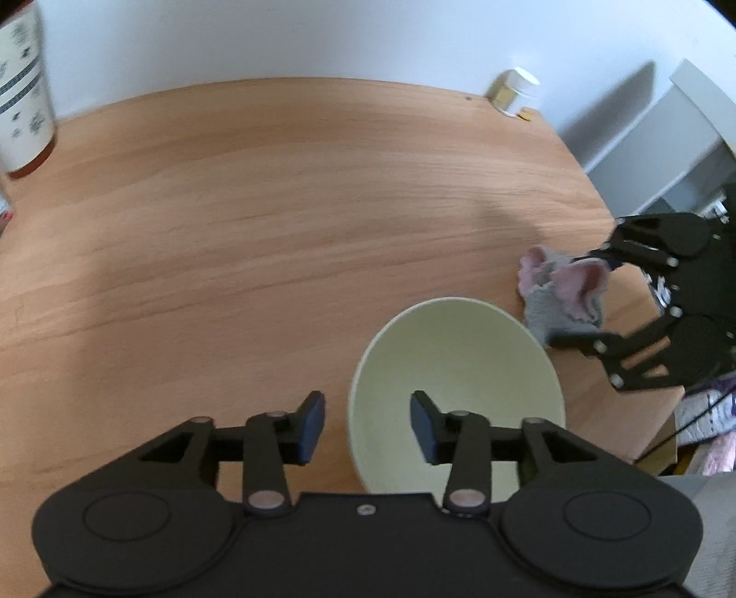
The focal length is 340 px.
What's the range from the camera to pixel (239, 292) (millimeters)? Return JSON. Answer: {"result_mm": 204}
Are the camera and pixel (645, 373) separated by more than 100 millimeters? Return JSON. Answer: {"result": true}
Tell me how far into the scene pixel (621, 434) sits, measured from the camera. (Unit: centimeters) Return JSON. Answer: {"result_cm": 25.5}
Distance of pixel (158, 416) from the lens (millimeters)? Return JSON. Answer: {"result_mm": 162}
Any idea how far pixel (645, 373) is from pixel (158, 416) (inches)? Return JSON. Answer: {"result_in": 11.9}
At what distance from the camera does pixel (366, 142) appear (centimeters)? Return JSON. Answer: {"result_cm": 29.0}
